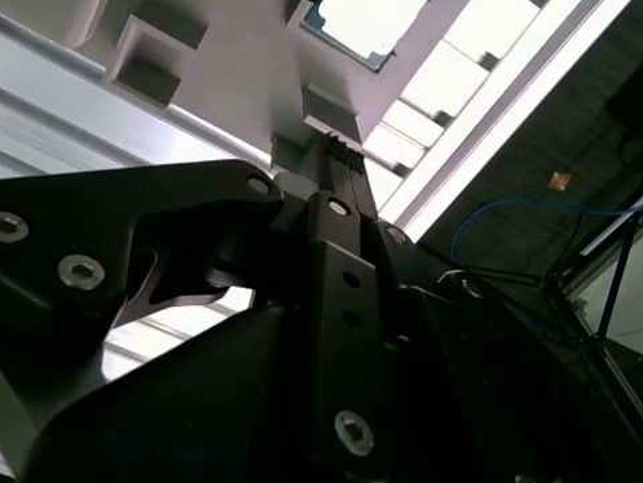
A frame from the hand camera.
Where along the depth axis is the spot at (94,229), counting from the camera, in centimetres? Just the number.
8.3
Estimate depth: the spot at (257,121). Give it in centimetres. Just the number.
29.9
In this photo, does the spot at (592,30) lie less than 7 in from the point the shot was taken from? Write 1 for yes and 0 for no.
0
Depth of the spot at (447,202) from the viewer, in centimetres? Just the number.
34.2
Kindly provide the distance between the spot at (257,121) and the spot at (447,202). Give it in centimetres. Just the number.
13.1
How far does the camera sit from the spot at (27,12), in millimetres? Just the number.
131
